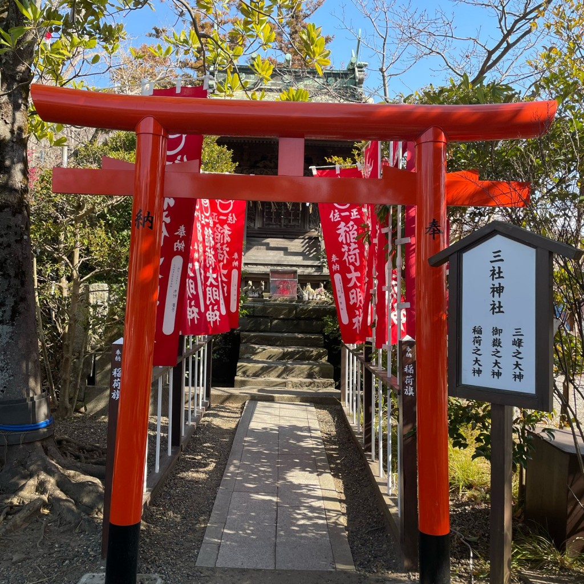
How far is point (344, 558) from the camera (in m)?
3.345
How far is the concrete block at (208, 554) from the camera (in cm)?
329.7
